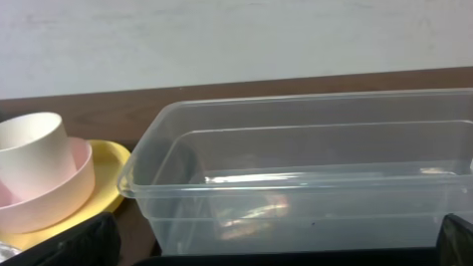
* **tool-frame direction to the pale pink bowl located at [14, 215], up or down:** down
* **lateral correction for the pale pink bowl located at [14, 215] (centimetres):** 23.7 to the left
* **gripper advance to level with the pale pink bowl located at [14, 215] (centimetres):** 15.6
